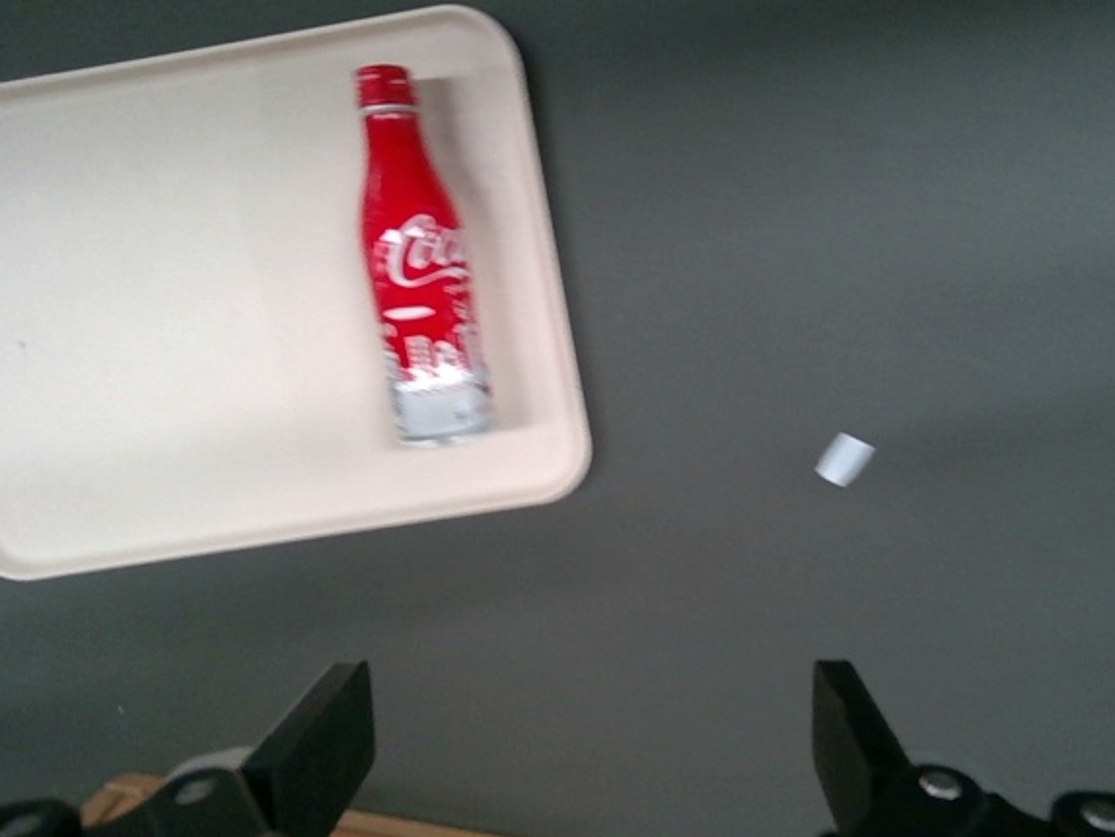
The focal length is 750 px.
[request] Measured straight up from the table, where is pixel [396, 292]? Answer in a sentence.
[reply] Pixel [396, 292] is 47 mm above the table.
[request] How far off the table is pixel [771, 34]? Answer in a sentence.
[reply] Measured up from the table, pixel [771, 34] is at 0 mm.
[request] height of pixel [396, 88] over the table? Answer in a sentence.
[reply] Measured up from the table, pixel [396, 88] is at 30 mm.
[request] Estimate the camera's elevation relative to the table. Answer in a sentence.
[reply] The lens's height over the table is 420 mm.
